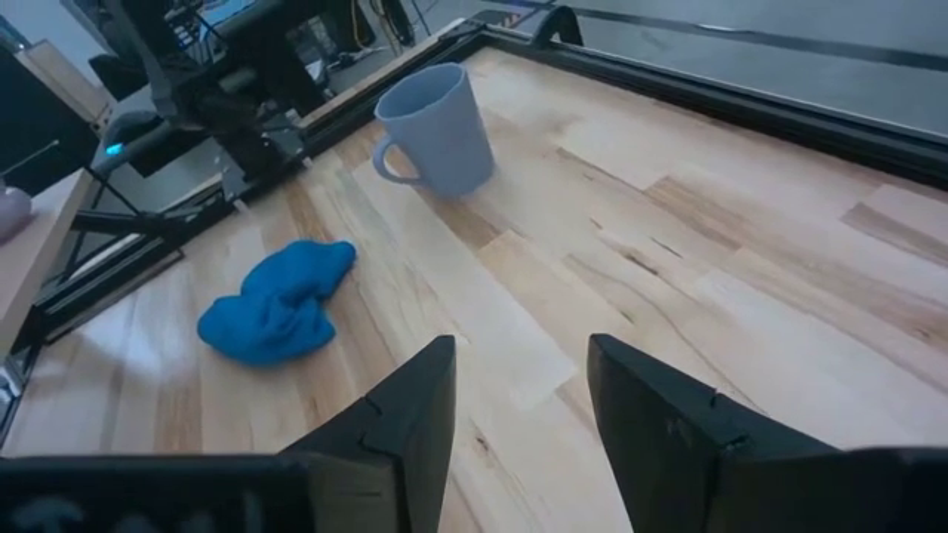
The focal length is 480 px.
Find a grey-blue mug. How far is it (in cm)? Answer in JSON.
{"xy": [425, 110], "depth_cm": 39.4}
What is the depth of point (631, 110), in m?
0.45
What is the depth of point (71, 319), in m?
0.63
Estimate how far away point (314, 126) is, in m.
0.71
